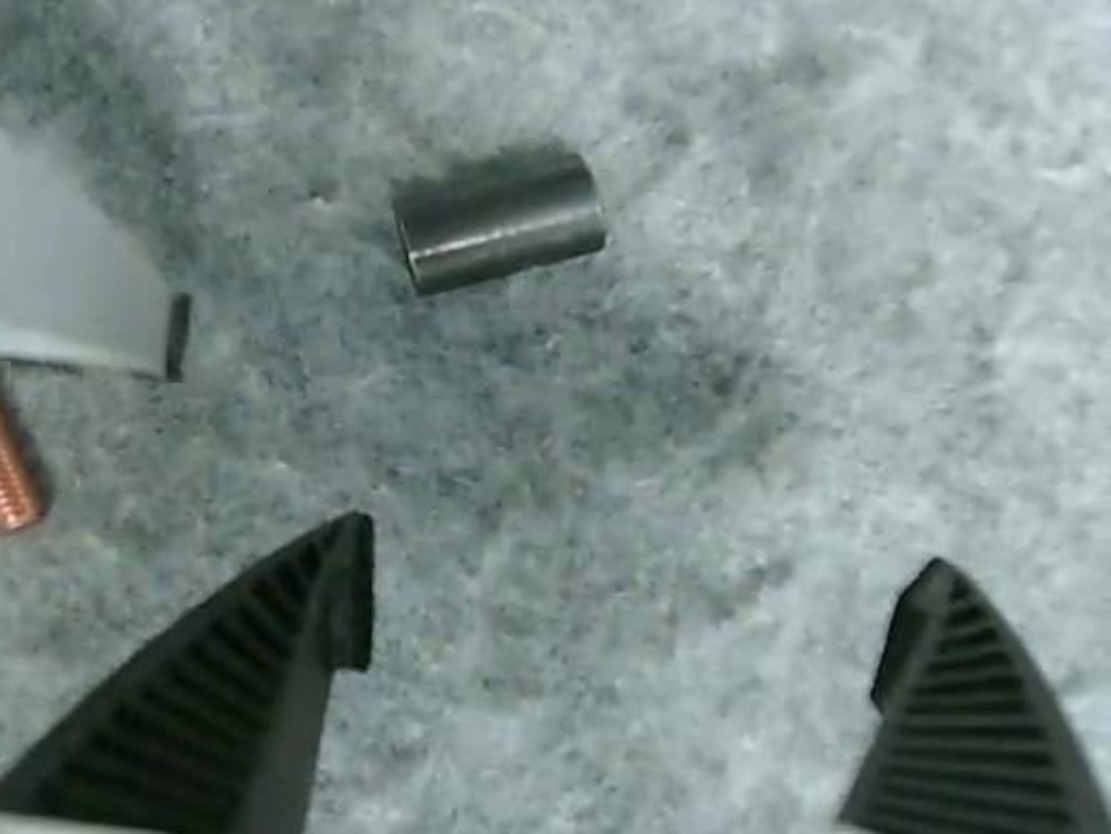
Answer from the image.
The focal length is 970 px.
<question>How wide must the gripper open to fit around the short dark sleeve?</question>
<answer>approx. 3.4cm</answer>
<question>Looking at this photo, what's the depth of the short dark sleeve?</question>
<answer>approx. 16.2cm</answer>
